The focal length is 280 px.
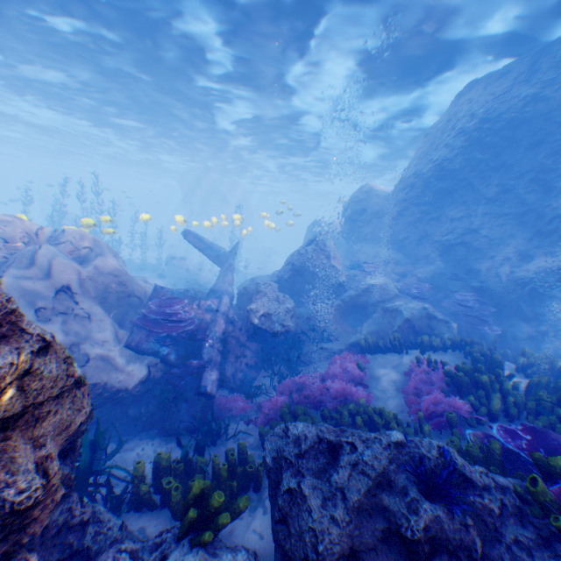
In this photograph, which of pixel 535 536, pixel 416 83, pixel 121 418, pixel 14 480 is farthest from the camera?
pixel 416 83

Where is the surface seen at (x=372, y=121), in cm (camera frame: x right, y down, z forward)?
(599, -1040, 1834)

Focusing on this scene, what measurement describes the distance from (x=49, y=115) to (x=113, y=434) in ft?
96.0

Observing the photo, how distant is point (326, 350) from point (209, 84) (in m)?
15.9

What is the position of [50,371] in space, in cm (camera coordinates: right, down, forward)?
(-189, 75, 231)

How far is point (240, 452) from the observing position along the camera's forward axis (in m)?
4.99

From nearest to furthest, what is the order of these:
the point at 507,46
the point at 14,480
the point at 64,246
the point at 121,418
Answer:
the point at 14,480, the point at 121,418, the point at 64,246, the point at 507,46

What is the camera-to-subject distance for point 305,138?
22969 millimetres

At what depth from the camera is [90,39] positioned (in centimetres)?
1316

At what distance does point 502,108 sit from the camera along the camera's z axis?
11.4m

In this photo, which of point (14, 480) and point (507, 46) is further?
point (507, 46)

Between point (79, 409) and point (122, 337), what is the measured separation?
19.5 feet

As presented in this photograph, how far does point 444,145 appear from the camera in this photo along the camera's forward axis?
1311 cm

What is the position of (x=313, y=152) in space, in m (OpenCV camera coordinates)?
(3.10, -12.02, 26.44)

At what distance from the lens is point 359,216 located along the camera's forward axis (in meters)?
17.3

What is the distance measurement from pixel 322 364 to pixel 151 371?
19.0 ft

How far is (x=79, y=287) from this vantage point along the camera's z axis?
7746 millimetres

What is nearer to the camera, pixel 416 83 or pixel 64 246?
pixel 64 246

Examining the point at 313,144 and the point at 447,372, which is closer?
the point at 447,372

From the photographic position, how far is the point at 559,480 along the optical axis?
265 cm

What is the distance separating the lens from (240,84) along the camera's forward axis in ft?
51.3

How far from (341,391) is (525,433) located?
3836 mm

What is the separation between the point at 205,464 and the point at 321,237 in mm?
11229
